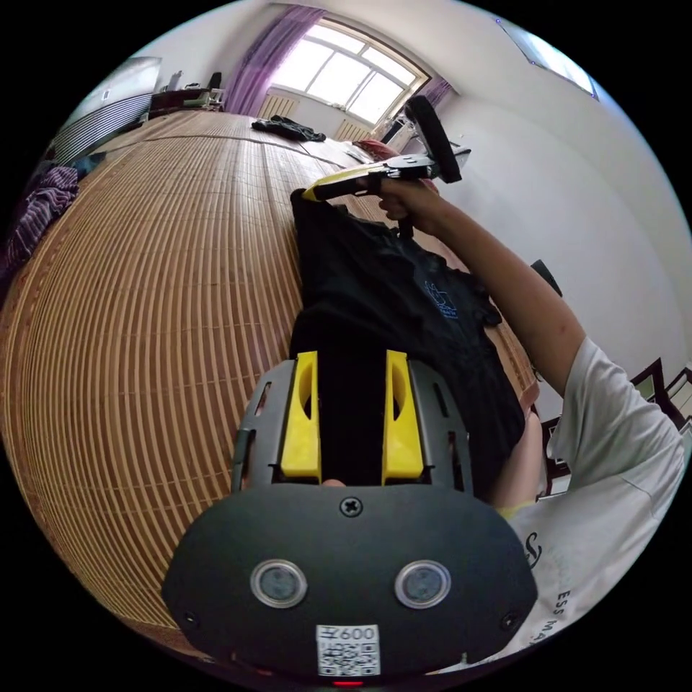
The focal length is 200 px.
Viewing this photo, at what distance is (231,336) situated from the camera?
0.199m

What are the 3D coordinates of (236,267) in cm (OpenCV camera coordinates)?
(-15.3, -11.6, 23.5)

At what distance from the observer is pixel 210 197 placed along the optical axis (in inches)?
10.01

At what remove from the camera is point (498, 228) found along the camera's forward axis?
2.374 m

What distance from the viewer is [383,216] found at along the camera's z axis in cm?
58.5

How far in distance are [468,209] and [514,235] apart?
0.910 meters

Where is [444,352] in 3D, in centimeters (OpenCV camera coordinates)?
(18.9, -0.1, 38.0)

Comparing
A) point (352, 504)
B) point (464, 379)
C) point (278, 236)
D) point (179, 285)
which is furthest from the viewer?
point (464, 379)

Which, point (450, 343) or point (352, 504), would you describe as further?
point (450, 343)

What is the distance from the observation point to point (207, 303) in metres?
0.196

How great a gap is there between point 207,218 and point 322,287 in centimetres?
23.6

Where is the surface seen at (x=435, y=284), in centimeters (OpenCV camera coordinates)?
(23.8, -19.0, 51.2)

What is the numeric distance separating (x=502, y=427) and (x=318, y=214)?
64.8 centimetres

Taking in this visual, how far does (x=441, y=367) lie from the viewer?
1.159ft

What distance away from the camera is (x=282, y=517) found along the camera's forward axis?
0.139 ft

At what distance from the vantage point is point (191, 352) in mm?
167

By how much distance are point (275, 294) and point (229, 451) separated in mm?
195

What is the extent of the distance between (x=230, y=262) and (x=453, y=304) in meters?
0.538

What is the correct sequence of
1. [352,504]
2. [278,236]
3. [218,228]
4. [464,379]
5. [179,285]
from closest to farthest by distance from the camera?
[352,504] → [179,285] → [218,228] → [278,236] → [464,379]

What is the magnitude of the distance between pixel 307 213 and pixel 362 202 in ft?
1.134

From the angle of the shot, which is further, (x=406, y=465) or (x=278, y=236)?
(x=278, y=236)

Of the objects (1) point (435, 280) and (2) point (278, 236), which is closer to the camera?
(2) point (278, 236)

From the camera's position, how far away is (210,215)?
0.242m
